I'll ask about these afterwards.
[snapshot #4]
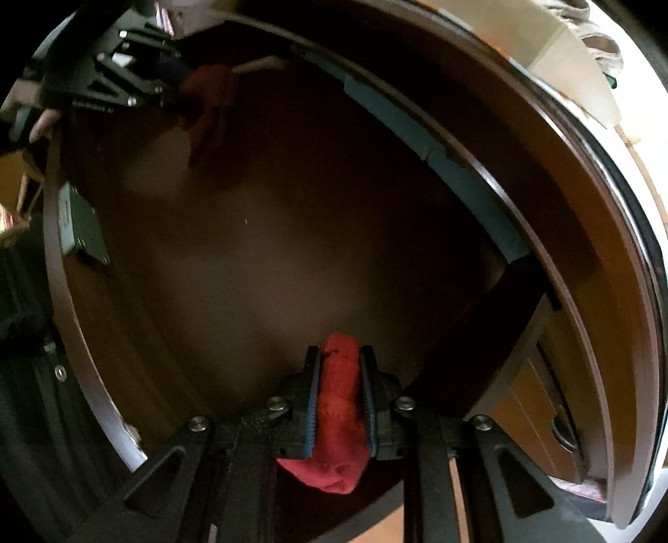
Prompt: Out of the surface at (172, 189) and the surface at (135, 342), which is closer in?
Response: The surface at (135, 342).

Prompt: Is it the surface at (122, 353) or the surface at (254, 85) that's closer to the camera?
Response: The surface at (122, 353).

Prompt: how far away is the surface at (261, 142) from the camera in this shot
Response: 23.2 cm.

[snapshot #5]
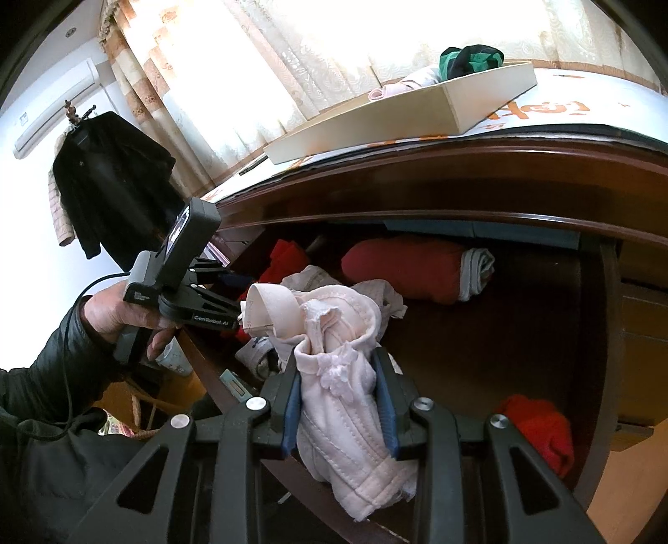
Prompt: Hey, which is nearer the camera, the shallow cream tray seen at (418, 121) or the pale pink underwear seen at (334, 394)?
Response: The pale pink underwear.

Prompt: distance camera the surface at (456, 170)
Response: 14.1 cm.

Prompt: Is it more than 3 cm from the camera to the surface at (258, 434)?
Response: Yes.

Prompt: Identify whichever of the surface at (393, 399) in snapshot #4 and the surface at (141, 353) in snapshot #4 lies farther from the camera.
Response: The surface at (141, 353) in snapshot #4.

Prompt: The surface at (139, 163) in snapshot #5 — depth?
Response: 88.5 cm.

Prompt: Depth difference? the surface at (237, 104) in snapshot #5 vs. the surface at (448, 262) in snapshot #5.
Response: 57.2 cm.

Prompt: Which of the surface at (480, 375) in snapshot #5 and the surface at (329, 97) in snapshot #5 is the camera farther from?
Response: The surface at (329, 97) in snapshot #5.

